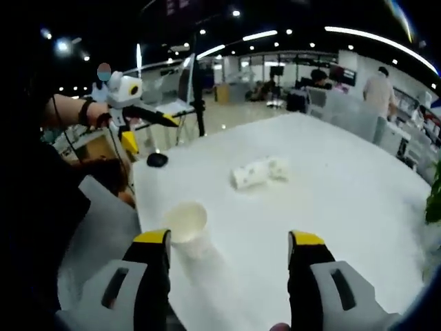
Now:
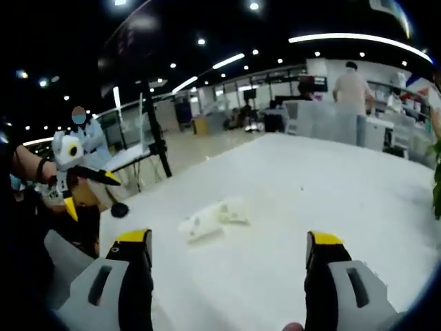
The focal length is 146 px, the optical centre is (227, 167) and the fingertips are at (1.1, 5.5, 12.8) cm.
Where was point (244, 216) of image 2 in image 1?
[286, 175]
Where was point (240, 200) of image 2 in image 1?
[285, 160]
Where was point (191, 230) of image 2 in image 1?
[245, 178]
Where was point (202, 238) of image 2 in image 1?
[250, 187]
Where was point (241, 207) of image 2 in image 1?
[285, 166]
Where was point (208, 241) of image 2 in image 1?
[254, 190]
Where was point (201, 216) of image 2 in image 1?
[254, 167]
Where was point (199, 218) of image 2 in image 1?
[253, 168]
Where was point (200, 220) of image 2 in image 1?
[253, 170]
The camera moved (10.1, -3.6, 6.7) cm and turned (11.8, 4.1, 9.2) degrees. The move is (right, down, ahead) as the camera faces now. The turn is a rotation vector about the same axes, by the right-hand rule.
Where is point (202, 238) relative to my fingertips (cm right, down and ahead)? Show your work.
Match in image 1: (250, 187)
Lens distortion: small
Corrected for the turn = (250, 187) rotated by (-11.8, -4.1, -9.2) degrees = (246, 215)
Disparity in x = 246 − 202 = 44 px
Pixels from centre = 246 − 227 = 19 px
Depth = (focal length × move right − pixels from centre × move ahead) / disparity = (146 × 10.1 − 19 × 6.7) / 44 = (1474.6 − 127.3) / 44 = 1347.3 / 44 = 30.6 cm
Right of the camera ≈ -5.8 cm
Down from the camera ≈ 16.4 cm
Offset = (right, down, depth) − fingertips = (-5.8, 16.4, 30.6) − (1.1, 5.5, 12.8) = (-6.9, 10.9, 17.8) cm
Is that point where the fingertips would close? no
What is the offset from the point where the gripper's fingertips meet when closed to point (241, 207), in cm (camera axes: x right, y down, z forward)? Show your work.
Match in image 1: (285, 166)
Lens distortion: too large to triangulate
Estimated depth ≈ 30.9 cm
Right of the camera = (x − centre x) × depth / focal length = (241 − 227) × 30.9 / 146 = 3.0 cm
Down from the camera = (y − centre y) × depth / focal length = (207 − 167) × 30.9 / 146 = 8.5 cm
Offset = (right, down, depth) − fingertips = (3.0, 8.5, 30.9) − (1.1, 5.5, 12.8) = (1.9, 3.0, 18.1) cm
Is that point where the fingertips would close? no
